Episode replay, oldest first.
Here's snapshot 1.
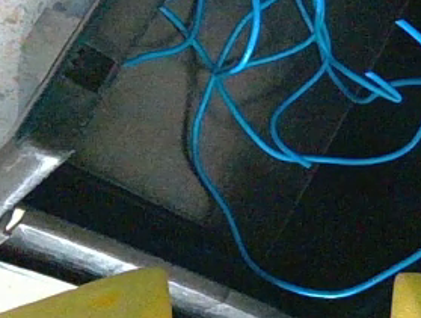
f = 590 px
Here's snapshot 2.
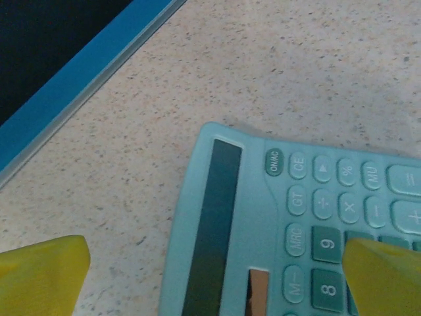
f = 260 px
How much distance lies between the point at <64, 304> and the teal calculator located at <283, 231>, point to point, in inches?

4

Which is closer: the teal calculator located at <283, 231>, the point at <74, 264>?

point at <74, 264>

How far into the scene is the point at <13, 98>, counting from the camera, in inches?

10

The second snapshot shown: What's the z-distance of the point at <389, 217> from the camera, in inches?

5

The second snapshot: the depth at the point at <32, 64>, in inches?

10

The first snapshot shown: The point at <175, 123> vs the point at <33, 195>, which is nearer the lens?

point at <33, 195>

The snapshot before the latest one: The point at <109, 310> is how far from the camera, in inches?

3

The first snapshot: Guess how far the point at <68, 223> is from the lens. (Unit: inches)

6

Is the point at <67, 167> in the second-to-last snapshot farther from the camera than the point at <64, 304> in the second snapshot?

yes

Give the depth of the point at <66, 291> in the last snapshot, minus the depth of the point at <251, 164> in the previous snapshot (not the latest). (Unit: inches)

-5

